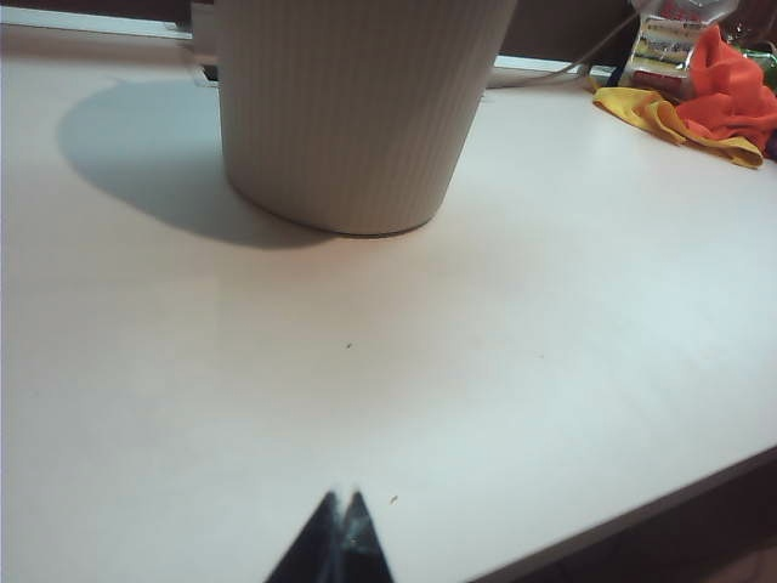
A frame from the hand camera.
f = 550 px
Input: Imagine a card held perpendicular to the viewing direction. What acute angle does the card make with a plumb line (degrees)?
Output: 37
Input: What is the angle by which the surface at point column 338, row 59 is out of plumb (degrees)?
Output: 5
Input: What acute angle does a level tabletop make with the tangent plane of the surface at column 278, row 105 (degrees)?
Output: 86
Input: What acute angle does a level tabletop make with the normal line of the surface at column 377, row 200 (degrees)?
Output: 4
